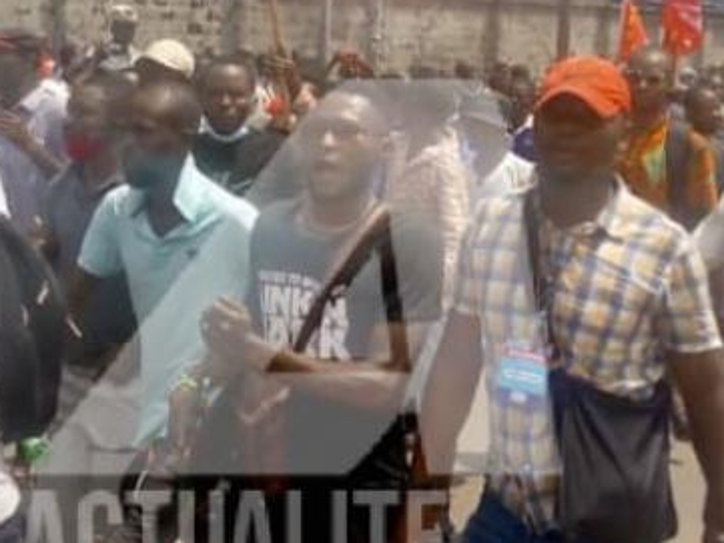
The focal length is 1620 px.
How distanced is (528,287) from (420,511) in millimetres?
697

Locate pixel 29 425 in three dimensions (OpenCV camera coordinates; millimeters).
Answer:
(-639, 296, 3101)

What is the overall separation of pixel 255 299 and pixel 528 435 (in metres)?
0.71

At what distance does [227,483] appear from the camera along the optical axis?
3.31m

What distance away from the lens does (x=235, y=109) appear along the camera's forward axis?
5743 millimetres

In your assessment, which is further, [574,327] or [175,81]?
[175,81]

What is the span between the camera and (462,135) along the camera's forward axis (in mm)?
6453

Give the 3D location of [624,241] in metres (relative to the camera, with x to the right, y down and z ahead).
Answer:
(0.48, -0.06, 2.96)

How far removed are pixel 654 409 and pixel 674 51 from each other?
10769 mm

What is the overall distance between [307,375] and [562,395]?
1.66ft

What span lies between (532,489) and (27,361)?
97 centimetres

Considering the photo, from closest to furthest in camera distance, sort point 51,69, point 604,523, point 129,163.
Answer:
point 604,523, point 129,163, point 51,69

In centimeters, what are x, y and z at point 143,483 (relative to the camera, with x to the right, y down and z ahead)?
(-51, 50, 380)

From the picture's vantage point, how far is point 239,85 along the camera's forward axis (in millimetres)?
5721

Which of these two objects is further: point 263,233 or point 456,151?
point 456,151

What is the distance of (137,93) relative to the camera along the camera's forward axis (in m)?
3.97

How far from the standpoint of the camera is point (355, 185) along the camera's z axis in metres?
3.28

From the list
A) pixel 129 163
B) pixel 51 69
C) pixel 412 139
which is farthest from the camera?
pixel 51 69

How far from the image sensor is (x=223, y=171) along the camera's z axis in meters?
5.64

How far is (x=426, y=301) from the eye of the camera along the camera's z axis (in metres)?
3.24

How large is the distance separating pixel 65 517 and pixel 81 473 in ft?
0.46

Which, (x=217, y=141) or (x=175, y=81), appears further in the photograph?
(x=217, y=141)

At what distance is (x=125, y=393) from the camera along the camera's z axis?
400 cm
